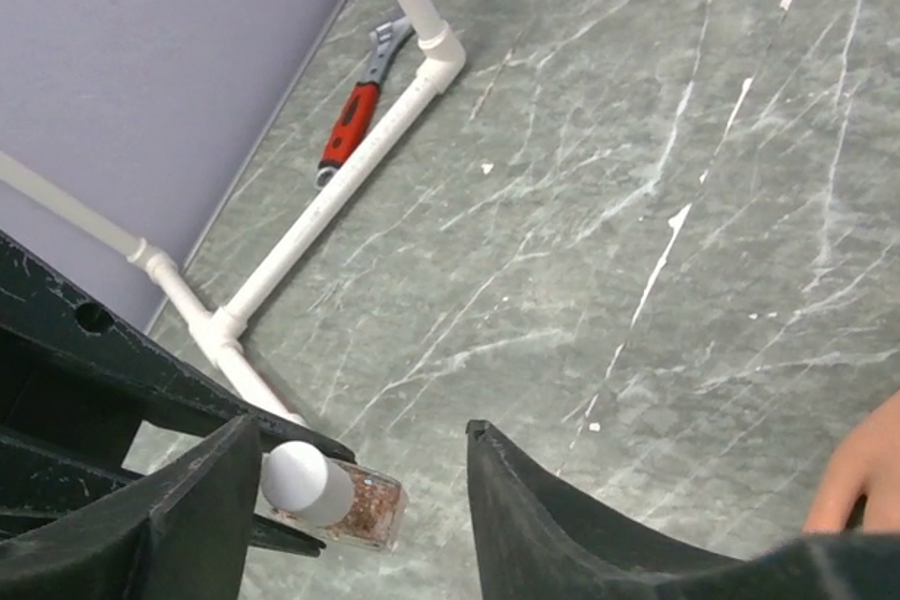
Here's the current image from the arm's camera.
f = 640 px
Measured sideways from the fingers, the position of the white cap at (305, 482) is 1.2 centimetres to the left.
